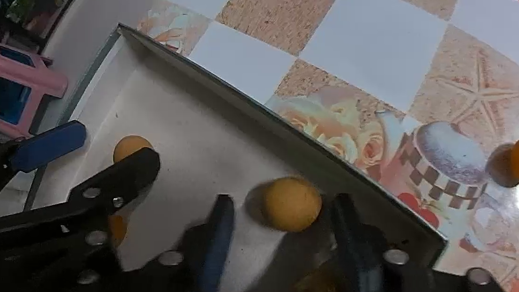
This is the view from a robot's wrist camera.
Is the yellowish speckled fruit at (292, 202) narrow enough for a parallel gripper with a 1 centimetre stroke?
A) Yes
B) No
B) No

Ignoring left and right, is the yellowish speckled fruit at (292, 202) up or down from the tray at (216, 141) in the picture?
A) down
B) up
A) down

